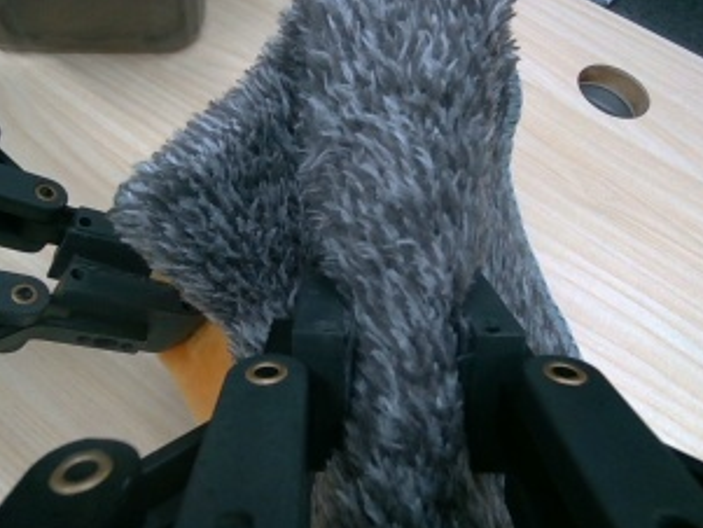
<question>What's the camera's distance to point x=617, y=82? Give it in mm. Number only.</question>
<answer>356</answer>
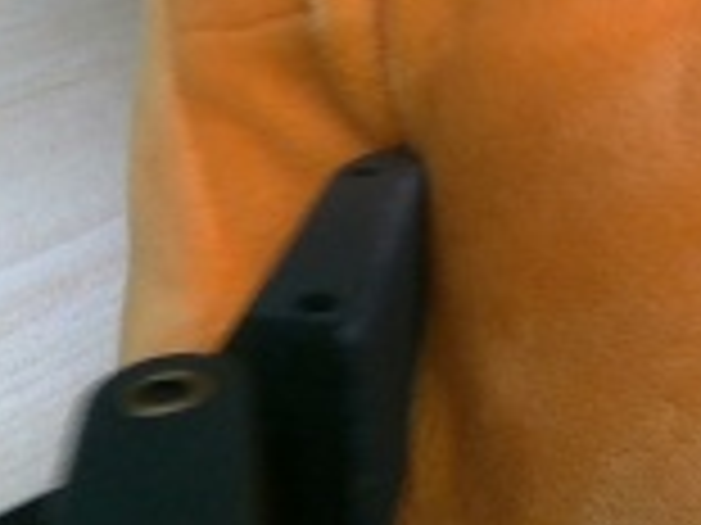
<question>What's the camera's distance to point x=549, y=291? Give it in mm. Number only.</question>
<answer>86</answer>
